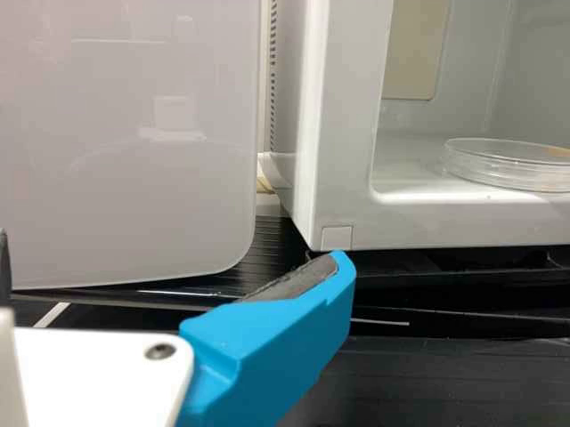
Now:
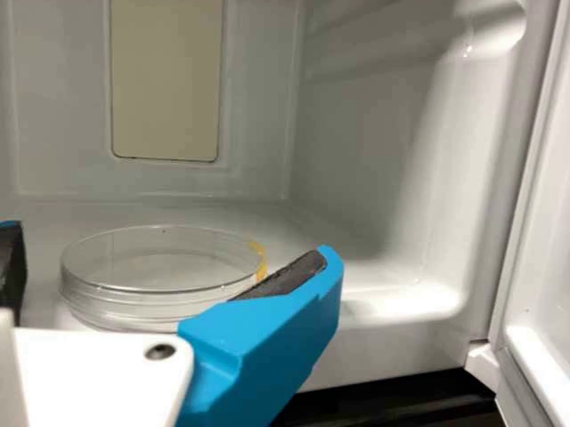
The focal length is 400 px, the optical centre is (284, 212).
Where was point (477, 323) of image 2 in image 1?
out of view
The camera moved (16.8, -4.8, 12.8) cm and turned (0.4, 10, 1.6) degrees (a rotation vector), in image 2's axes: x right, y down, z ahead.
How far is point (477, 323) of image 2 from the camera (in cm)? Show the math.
Same point in image 1: out of view, so can't triangulate
Depth by eye ~ 14.6 cm
